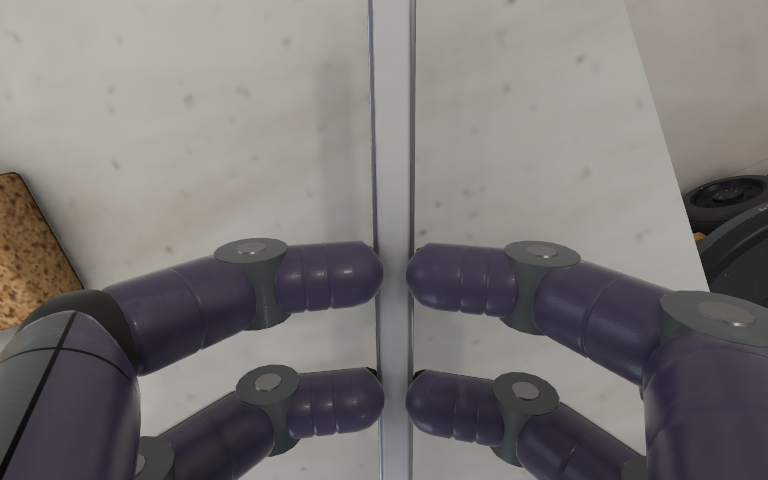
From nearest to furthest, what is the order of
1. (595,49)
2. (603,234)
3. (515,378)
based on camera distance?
(515,378) < (595,49) < (603,234)

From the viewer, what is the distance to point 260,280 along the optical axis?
4.25 inches

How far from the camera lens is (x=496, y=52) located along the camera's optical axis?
167 millimetres

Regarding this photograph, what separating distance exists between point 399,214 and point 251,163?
93 mm

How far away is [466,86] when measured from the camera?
0.562 ft

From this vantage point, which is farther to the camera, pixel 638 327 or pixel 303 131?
pixel 303 131

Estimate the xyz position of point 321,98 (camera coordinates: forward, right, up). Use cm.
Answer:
(17.6, -2.6, 5.8)

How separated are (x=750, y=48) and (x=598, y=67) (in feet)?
3.332

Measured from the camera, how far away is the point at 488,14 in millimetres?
163

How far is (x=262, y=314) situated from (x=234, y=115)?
104 millimetres

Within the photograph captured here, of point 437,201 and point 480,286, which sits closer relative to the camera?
point 480,286

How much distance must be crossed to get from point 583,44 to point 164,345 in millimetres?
174

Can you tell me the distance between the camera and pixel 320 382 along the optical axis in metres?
0.131

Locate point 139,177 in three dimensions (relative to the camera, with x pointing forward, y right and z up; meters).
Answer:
(0.191, -0.109, 0.028)

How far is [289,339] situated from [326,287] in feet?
0.371

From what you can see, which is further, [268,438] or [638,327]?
[268,438]

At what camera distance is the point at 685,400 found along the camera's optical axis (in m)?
0.061

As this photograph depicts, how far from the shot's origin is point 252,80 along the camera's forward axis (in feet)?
0.573

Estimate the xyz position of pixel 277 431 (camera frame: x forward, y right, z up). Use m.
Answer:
(0.126, -0.031, -0.056)

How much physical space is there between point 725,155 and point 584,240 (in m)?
1.015

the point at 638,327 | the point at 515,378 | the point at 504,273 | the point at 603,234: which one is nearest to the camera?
the point at 638,327

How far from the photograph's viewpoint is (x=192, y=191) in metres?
0.191

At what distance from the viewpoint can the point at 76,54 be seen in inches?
6.89
